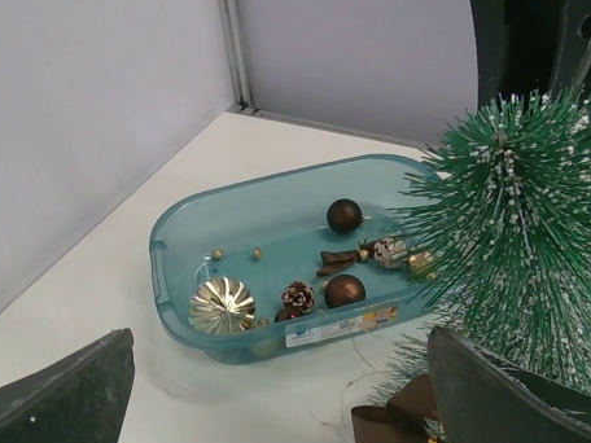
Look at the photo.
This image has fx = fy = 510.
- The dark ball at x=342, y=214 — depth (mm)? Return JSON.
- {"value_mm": 674}
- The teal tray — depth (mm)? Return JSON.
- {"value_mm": 690}
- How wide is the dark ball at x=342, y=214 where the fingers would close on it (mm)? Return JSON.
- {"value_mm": 46}
